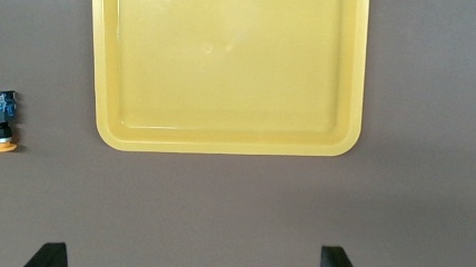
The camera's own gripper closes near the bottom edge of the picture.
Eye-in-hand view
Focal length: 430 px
Do you know how far the fingertips are from the yellow tray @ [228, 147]? -> about 38.4cm
